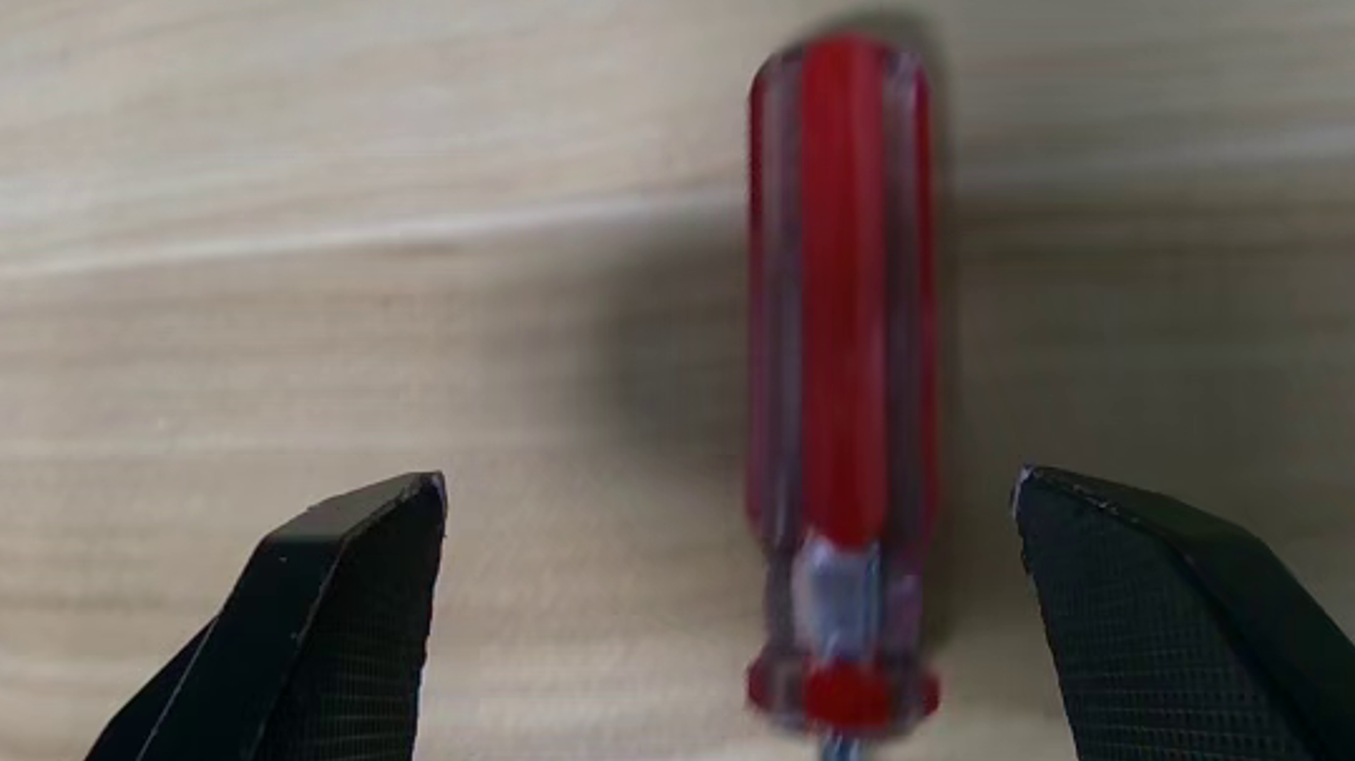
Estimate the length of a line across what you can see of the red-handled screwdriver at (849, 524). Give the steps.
Real size ~ 2.3 cm
Opposite edges: (755, 524), (931, 524)
Size in pixels = 931 - 755 = 176 px
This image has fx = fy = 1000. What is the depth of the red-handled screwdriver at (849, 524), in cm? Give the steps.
Depth = focal length * real size / size in pixels = 1000 * 2.3 / 176 = 13.1 cm
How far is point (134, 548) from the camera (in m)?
0.172
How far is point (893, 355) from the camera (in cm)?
12.9
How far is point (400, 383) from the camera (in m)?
0.165
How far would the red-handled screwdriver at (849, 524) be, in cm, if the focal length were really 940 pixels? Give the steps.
Depth = focal length * real size / size in pixels = 940 * 2.3 / 176 = 12.3 cm
